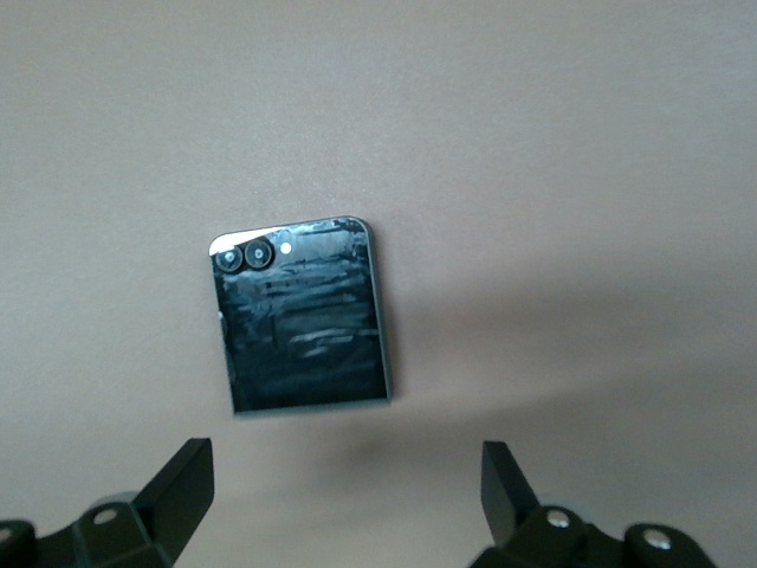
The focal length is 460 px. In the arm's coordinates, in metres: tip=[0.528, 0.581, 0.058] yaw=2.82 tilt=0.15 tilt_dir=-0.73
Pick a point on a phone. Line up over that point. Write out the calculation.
Phone: pixel (296, 284)
Going straight down, the gripper lands at: (371, 408)
Gap right in the image ≈ -0.033 m
Gap up in the image ≈ 0.059 m
Image right, in the arm's axes = (cos(yaw), sin(yaw)) = (cos(2.82), sin(2.82)) = (-0.949, 0.316)
Image up, in the arm's axes = (-sin(yaw), cos(yaw)) = (-0.316, -0.949)
Move = gap right × image right + gap up × image up = -0.033 × (-0.949, 0.316) + 0.059 × (-0.316, -0.949) = (0.013, -0.066) m
Goal = tip + move = (0.528, 0.581) + (0.013, -0.066) = (0.541, 0.515) m
Length of the move = √(0.013² + (-0.066)²) = 0.067 m
Lined up to begin with (within 0.02 m)? 0.067 ≥ 0.02, so no
